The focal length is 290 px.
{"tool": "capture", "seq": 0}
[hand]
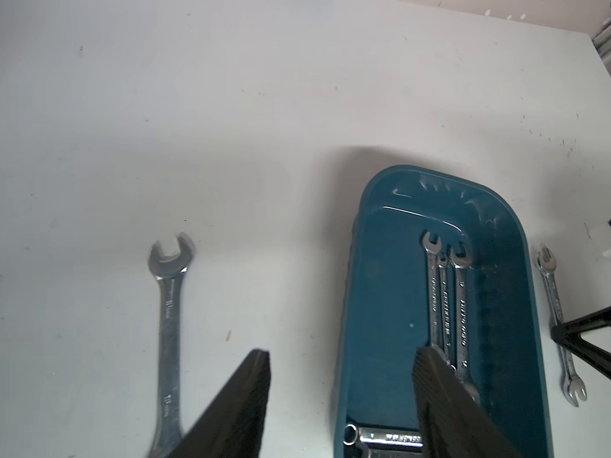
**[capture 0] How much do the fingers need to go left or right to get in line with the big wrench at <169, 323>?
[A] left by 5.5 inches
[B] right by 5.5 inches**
A

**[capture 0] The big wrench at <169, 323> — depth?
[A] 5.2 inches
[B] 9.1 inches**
B

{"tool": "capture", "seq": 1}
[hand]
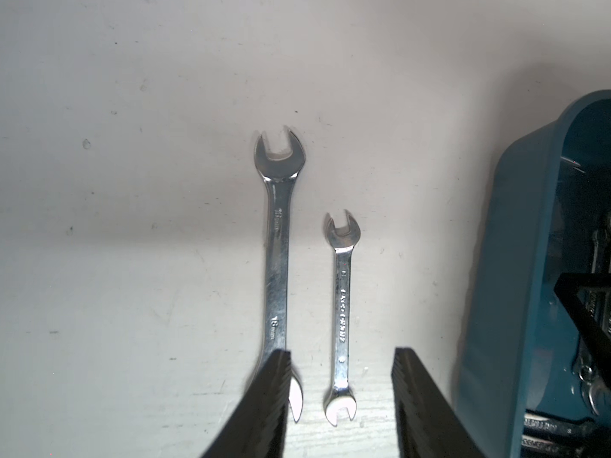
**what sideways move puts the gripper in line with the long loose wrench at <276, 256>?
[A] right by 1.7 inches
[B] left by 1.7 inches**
B

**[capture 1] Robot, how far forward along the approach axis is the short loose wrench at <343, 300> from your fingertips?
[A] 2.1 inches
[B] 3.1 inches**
B

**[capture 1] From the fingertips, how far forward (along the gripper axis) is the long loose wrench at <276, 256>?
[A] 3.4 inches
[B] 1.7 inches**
A

